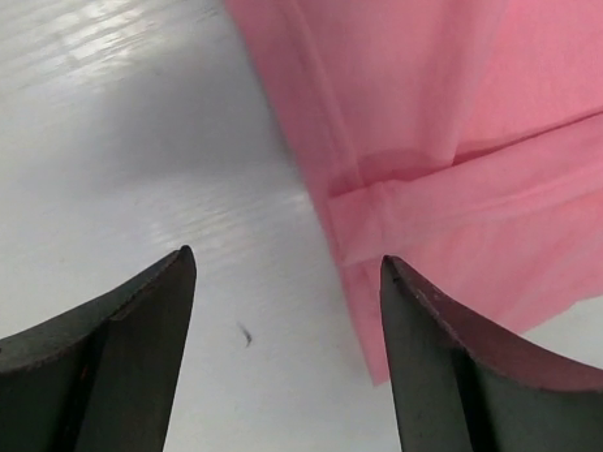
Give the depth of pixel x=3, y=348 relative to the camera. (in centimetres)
7.9 cm
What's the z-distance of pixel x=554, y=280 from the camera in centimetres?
23.9 cm
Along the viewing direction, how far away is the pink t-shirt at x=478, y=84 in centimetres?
19.4 cm
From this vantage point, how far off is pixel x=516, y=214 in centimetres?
22.1 cm
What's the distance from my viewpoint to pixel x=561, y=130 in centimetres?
20.8 cm
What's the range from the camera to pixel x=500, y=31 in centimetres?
18.8 cm
